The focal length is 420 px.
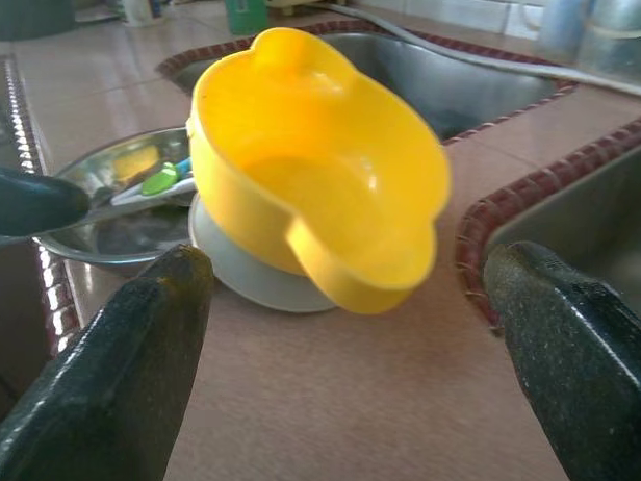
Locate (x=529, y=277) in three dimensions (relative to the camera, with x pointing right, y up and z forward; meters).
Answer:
(0.041, -0.007, 0.082)

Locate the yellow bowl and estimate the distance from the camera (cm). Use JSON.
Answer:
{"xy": [310, 181], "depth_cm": 20.7}

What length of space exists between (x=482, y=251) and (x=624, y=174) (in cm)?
16.7

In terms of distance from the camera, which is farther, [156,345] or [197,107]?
[197,107]

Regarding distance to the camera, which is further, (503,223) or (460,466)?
(503,223)

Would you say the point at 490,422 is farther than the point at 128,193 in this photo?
No

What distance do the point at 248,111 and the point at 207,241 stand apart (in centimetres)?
6.3

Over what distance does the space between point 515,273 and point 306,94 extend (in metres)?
0.15

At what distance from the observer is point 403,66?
1.900ft

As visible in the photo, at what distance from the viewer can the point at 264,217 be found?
133 millimetres

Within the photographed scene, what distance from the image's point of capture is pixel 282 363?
16.4 centimetres

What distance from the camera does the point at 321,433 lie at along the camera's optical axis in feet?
0.47

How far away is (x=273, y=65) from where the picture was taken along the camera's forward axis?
19.5cm

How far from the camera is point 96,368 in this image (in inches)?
2.24

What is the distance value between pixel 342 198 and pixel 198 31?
53.3cm

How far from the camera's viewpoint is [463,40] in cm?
53.5

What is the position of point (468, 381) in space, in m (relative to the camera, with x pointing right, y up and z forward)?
(0.055, -0.052, 0.155)

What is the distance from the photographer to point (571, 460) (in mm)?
71
